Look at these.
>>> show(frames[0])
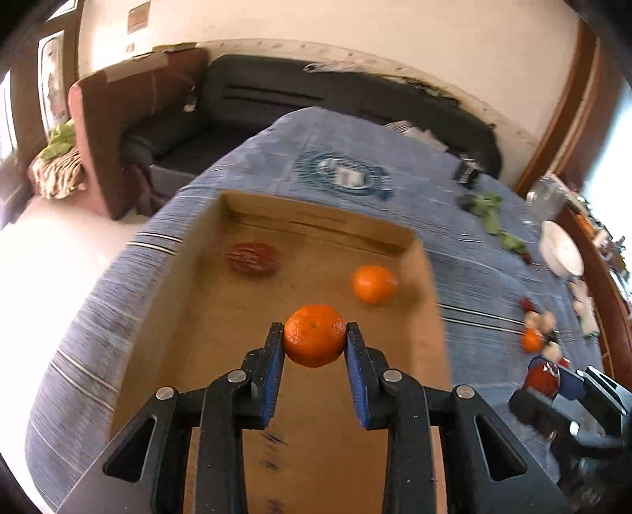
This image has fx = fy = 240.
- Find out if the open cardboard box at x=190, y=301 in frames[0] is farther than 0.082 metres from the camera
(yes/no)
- yes
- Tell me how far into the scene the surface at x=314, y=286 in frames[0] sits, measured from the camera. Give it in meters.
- 0.209 metres
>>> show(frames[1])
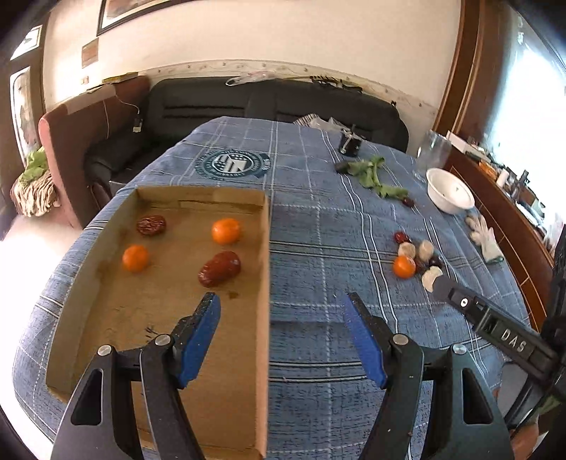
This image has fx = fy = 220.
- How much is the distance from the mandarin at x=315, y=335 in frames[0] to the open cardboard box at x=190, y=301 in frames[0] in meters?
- 0.123 metres
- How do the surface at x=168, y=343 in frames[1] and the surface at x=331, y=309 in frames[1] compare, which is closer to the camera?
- the surface at x=168, y=343 in frames[1]
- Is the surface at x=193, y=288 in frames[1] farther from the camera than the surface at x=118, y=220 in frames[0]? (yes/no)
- no
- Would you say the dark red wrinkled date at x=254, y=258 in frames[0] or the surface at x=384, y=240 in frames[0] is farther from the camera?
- the surface at x=384, y=240 in frames[0]
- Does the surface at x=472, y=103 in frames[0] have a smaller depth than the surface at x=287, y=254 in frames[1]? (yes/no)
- no
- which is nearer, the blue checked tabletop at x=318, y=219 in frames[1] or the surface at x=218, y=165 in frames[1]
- the blue checked tabletop at x=318, y=219 in frames[1]
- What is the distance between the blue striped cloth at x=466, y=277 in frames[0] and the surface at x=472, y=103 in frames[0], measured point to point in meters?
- 1.451 metres
